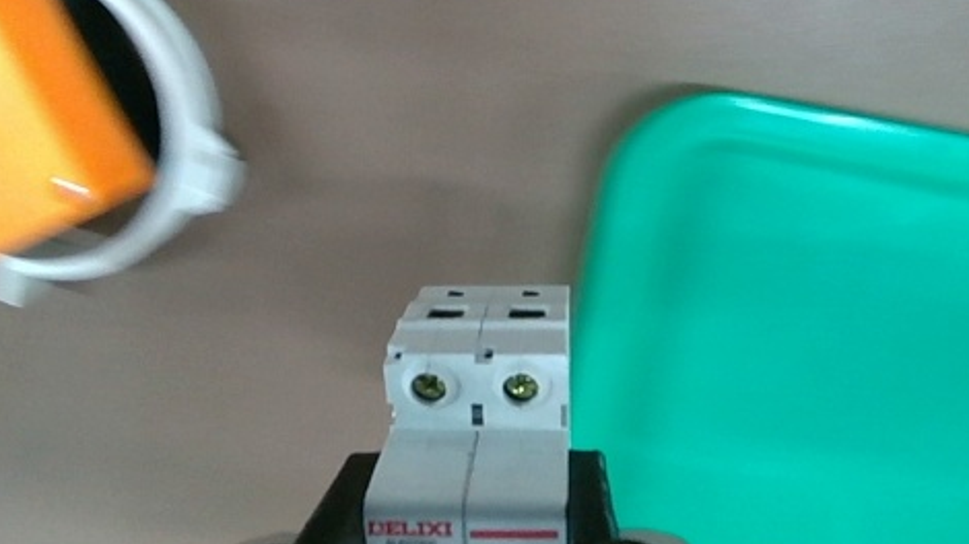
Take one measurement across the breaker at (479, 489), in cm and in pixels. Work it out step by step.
Real span ≈ 3.5 cm
Edge pixels: (369, 490), (567, 489)
Span in pixels = √((567 - 369)² + (490 - 489)²) = 198 px
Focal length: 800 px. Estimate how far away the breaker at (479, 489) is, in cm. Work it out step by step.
Distance = focal length × real span / span in pixels = 800 × 3.5 / 198 = 14.1 cm
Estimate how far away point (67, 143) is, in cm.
24.1
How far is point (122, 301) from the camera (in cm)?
32.4
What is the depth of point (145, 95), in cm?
28.1
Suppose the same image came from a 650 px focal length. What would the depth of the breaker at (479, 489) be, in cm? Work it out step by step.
Distance = focal length × real span / span in pixels = 650 × 3.5 / 198 = 11.5 cm
